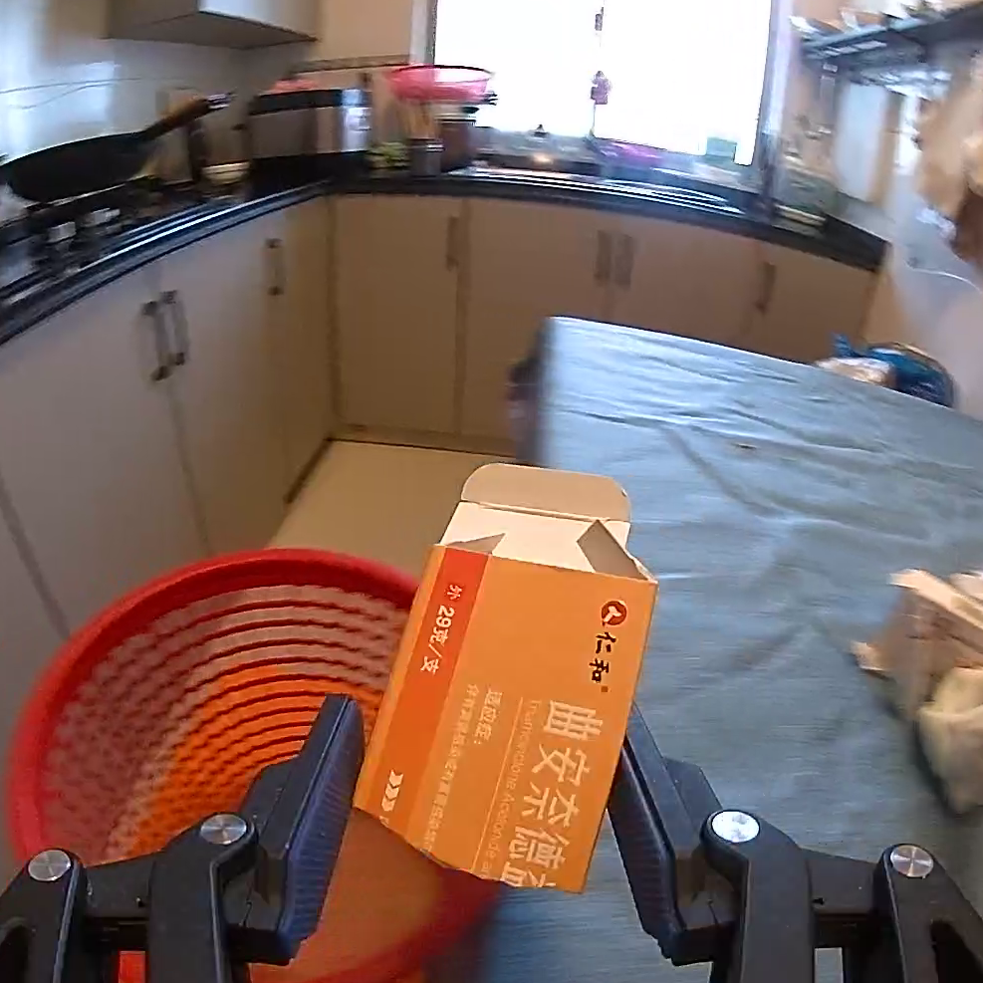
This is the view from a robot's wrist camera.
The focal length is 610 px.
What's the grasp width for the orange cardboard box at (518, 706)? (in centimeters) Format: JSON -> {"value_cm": 4.4}
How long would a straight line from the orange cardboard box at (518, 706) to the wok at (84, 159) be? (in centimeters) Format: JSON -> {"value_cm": 112.1}
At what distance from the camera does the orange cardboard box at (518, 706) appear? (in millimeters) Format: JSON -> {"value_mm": 102}
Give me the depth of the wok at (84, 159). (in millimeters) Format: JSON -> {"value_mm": 701}
